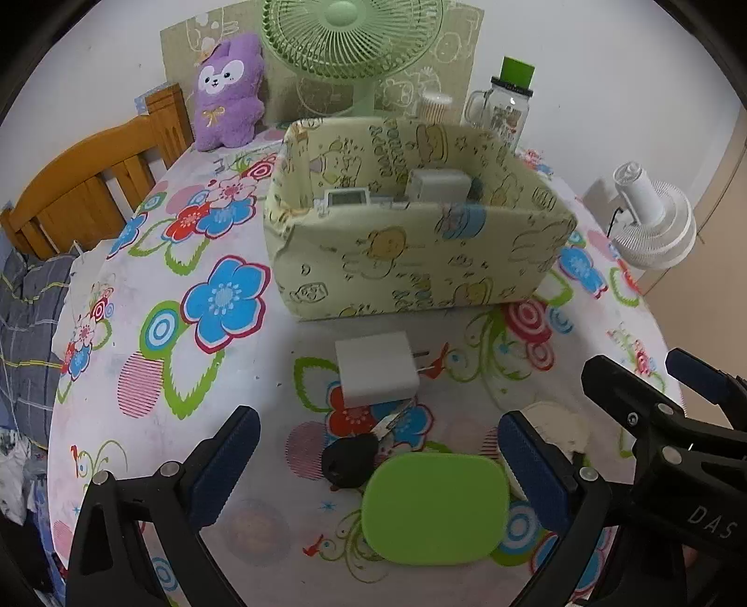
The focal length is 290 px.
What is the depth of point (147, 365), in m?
0.179
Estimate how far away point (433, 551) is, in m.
0.126
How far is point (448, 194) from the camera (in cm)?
24.3
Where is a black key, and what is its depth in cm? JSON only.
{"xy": [350, 459], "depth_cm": 15.9}
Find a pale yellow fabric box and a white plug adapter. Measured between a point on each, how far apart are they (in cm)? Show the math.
Pale yellow fabric box: pixel (420, 261), depth: about 16.1 cm
White plug adapter: pixel (377, 375), depth: about 16.6 cm
Gap across the image: about 7.0 cm
Depth gap = 16.6 - 16.1 = 0.5 cm
Distance = sqrt(gap across the image^2 + depth gap^2) = sqrt(7.0^2 + 0.5^2) = 7.0 cm
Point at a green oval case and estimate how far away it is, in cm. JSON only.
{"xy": [436, 509], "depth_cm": 14.1}
